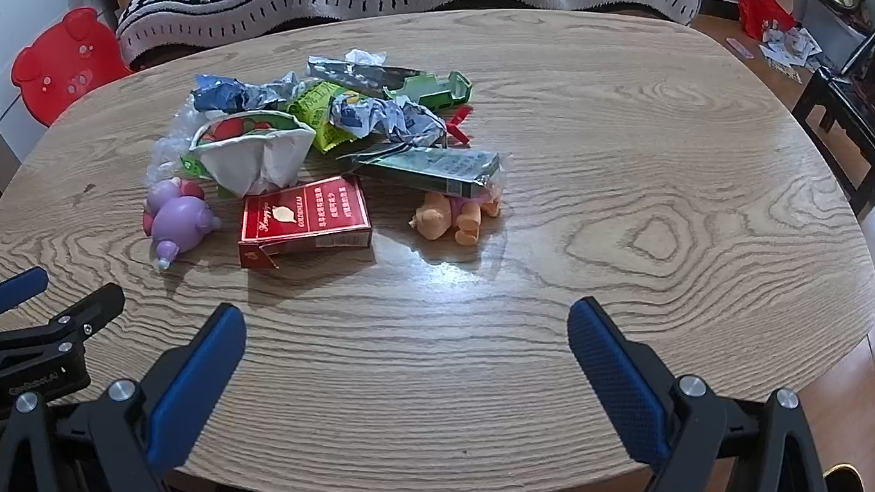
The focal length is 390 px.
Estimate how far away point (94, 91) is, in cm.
53.2
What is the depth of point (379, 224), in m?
0.279
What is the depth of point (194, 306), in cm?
24.7
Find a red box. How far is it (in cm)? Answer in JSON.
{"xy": [321, 214], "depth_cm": 25.8}
